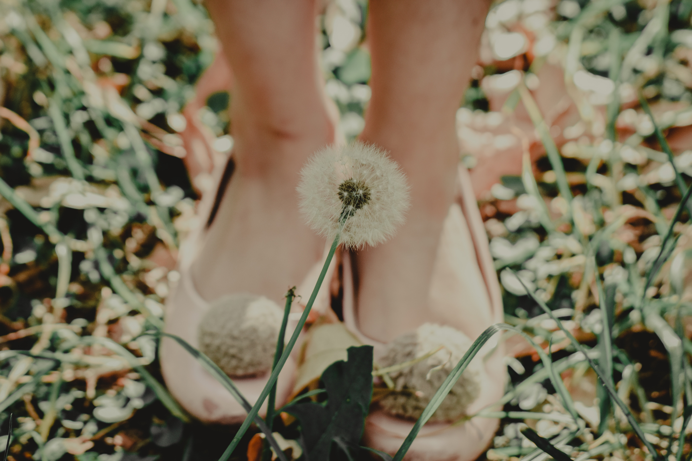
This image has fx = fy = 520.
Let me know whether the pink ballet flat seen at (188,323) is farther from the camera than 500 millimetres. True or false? false
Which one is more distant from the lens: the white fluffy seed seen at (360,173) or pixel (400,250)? pixel (400,250)
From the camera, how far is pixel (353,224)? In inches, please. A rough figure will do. ~8 inches
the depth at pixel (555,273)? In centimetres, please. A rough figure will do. ~40 centimetres
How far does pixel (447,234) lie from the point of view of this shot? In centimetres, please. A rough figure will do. ~34 centimetres
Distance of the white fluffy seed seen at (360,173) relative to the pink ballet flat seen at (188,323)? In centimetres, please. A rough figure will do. ~18 centimetres
